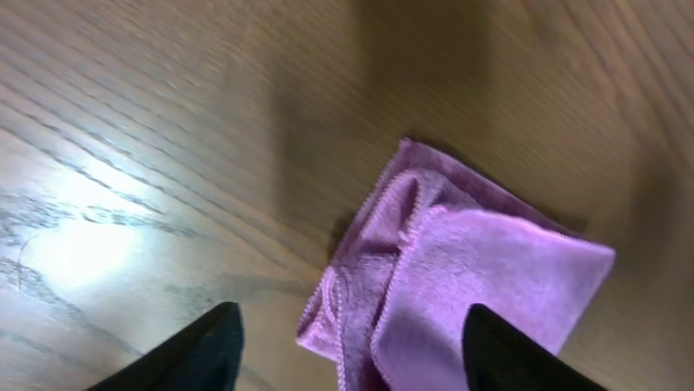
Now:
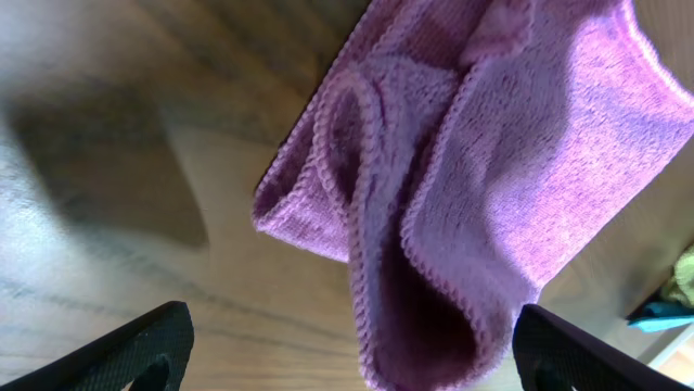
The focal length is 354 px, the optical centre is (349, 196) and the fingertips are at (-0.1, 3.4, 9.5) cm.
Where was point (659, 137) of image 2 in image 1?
[574, 274]
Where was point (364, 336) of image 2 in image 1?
out of view
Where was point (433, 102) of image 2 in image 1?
[384, 272]
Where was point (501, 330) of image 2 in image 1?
out of view
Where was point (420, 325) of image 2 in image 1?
out of view
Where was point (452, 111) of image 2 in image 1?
[394, 276]
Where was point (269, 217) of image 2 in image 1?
[303, 337]
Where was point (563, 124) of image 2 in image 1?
[477, 274]
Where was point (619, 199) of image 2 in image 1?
[554, 320]
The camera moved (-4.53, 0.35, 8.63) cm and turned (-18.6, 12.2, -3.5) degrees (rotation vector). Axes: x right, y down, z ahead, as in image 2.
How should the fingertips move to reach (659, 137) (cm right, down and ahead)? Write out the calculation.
Same point in image 1: (574, 274)
Lens distortion: small
Corrected for the turn = (574, 274) rotated by (18.6, -12.2, 3.5) degrees = (475, 165)
Disparity in x = 475 − 659 = -184 px
Pixels from centre = 475 − 349 = 126 px
Depth = (focal length × move right − pixels from centre × move ahead) / disparity = (354 × (-4.53) − 126 × 8.63) / (-184) = (-1603.62 − 1087.38) / (-184) = -2691 / (-184) = 14.6 cm
Right of the camera ≈ 13.0 cm
Down from the camera ≈ -2.5 cm
From the fingertips = (right, down, depth) − fingertips = (13.0, -2.5, 14.6) − (-0.1, 3.4, 9.5) = (13.1, -5.9, 5.1) cm
If I closed now, would that point be between the fingertips? no
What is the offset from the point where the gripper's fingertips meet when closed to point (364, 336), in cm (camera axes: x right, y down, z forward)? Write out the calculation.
Same point in image 1: out of view, so can't triangulate
Depth by eye ≈ 8.4 cm
Right of the camera = (x − centre x) × depth / focal length = (364 − 349) × 8.4 / 354 = 0.4 cm
Down from the camera = (y − centre y) × depth / focal length = (336 − 196) × 8.4 / 354 = 3.3 cm
From the fingertips = (right, down, depth) − fingertips = (0.4, 3.3, 8.4) − (-0.1, 3.4, 9.5) = (0.5, -0.1, -1.1) cm
If I closed now, would that point be between the fingertips? yes
